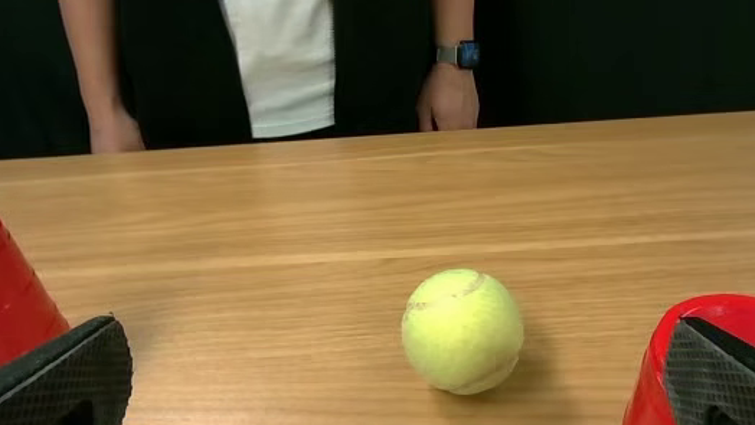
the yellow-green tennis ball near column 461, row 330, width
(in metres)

approximately 0.064 metres

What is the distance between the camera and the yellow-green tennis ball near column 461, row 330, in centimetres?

approximately 27.5 centimetres

